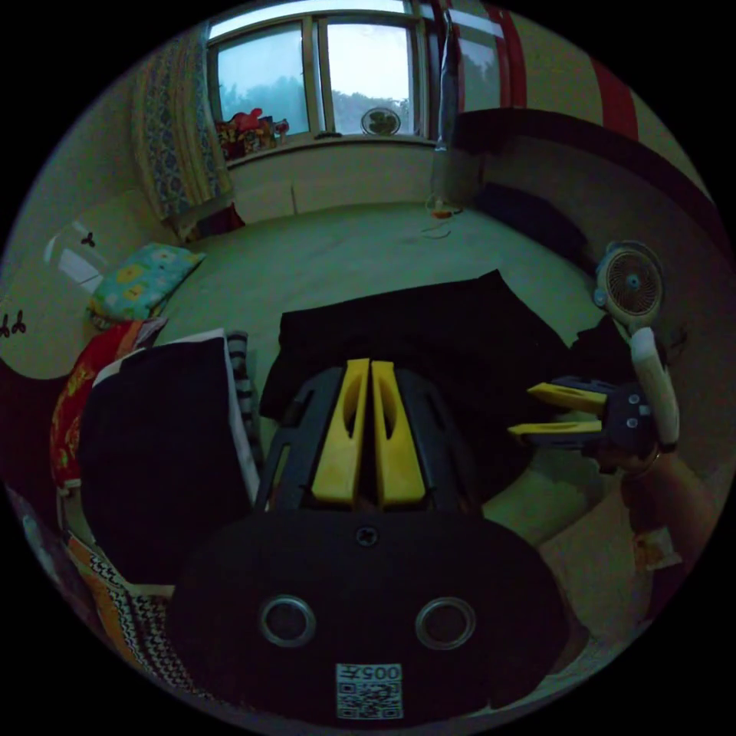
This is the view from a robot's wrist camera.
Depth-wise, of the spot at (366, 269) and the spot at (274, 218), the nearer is the spot at (366, 269).
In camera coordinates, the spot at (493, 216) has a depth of 1.224 m.
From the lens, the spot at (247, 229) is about 1.213 m away.
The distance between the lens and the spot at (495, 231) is 1.019 m.
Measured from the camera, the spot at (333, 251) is 0.813 m away.
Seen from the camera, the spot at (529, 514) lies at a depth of 0.266 m.
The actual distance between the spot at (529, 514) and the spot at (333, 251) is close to 1.036 m.
